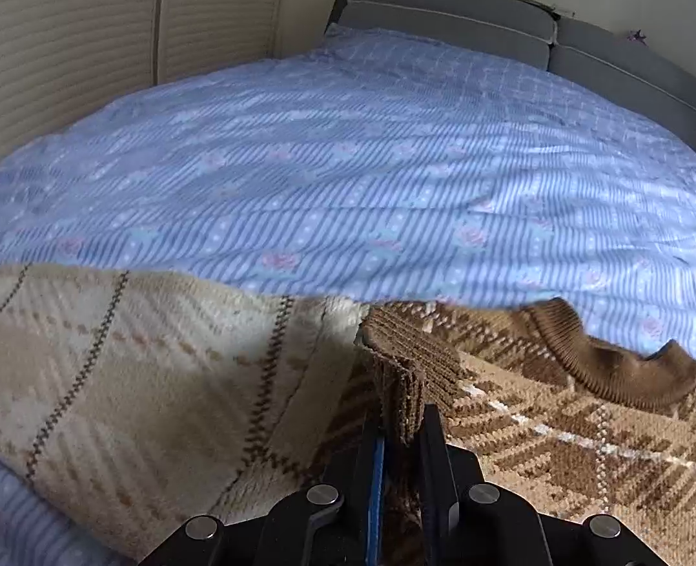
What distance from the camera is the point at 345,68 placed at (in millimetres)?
948

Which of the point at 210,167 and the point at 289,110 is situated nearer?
the point at 210,167

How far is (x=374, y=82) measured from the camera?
31.60 inches

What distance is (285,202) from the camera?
0.303 m

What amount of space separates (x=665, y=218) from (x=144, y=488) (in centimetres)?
61.7

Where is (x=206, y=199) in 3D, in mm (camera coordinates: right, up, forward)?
(-115, 67, 303)

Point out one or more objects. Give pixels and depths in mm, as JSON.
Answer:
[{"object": "brown ribbed cuff", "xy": [407, 376], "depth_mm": 105}]

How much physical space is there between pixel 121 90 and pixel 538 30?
1623 millimetres

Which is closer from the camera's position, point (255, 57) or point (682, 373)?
point (682, 373)

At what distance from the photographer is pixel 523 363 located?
0.189 metres

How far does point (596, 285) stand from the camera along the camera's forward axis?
25.4 cm

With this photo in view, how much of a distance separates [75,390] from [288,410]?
109 mm

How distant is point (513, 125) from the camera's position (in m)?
0.601

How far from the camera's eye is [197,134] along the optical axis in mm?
417

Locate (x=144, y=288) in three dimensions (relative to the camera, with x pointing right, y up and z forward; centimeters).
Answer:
(-11.3, -0.1, 20.0)

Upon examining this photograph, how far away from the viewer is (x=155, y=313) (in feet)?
0.622

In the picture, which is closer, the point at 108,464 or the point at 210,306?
the point at 108,464

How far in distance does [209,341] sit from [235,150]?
0.870 ft
